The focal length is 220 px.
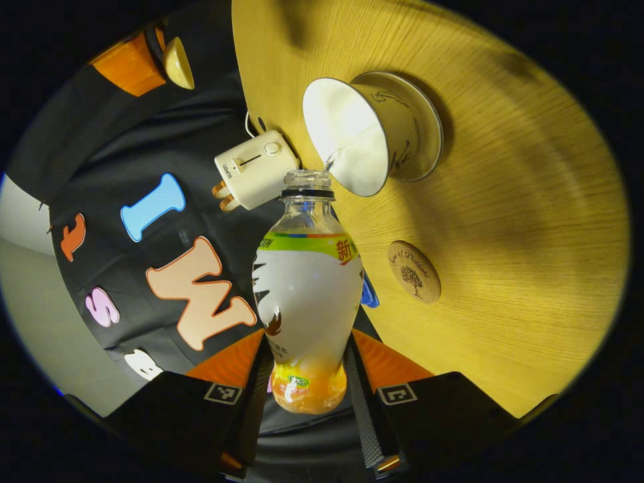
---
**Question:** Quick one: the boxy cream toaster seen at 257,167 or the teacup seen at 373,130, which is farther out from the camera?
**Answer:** Between the teacup seen at 373,130 and the boxy cream toaster seen at 257,167, the greater distance from the camera belongs to the boxy cream toaster.

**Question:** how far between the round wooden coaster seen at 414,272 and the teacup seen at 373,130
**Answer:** The teacup seen at 373,130 lies at a distance from the round wooden coaster seen at 414,272 of about 17.9 centimeters.

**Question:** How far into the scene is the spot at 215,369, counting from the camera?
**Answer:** The estimated depth of the spot at 215,369 from the camera is 7.3 centimeters.

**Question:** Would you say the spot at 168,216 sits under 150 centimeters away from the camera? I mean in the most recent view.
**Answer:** yes

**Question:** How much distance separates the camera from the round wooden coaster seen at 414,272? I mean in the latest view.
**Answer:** Along the camera's viewing axis, the round wooden coaster seen at 414,272 is 21.3 centimeters out.

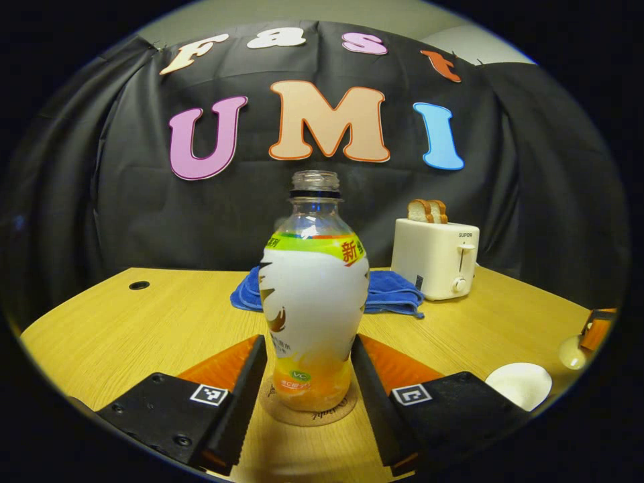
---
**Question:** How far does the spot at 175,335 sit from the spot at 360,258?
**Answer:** The 3D distance between the spot at 360,258 and the spot at 175,335 comes to 28.8 centimeters.

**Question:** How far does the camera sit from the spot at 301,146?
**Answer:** From where the picture was taken, the spot at 301,146 is about 52.7 centimeters away.

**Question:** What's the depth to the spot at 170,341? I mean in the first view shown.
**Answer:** The spot at 170,341 has a depth from the camera of 56.8 centimeters.

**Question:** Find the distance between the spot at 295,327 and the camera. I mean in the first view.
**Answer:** The z-distance from the camera to the spot at 295,327 is 8.9 centimeters.

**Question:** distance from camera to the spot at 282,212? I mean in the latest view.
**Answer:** In camera coordinates, the spot at 282,212 has a depth of 57.1 centimeters.

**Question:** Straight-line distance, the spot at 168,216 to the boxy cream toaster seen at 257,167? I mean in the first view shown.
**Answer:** Going straight from the spot at 168,216 to the boxy cream toaster seen at 257,167 covers 49.6 centimeters.

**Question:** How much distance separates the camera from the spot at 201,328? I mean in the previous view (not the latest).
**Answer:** The depth of the spot at 201,328 is 59.5 centimeters.

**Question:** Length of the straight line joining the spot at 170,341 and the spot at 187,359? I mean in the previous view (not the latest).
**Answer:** distance from the spot at 170,341 to the spot at 187,359 is roughly 10.1 centimeters

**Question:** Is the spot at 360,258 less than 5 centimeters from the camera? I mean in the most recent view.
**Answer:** no

